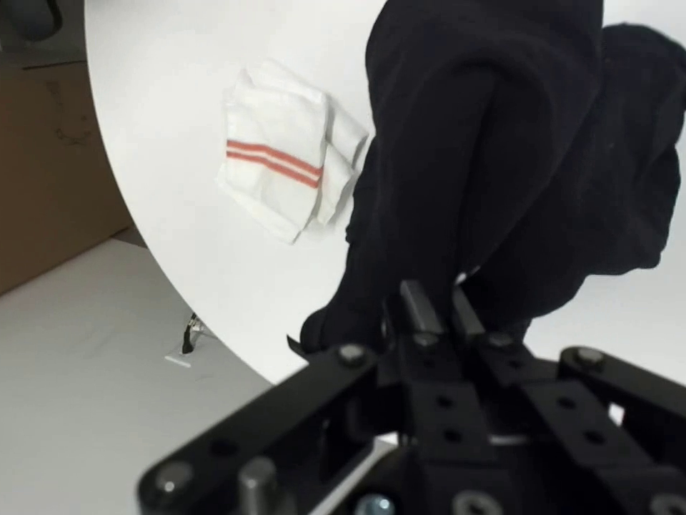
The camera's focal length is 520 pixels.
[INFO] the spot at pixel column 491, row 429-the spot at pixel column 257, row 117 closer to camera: The spot at pixel column 491, row 429.
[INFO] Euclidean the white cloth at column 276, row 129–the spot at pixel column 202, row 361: 77.7 cm.
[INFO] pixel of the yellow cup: Not in frame.
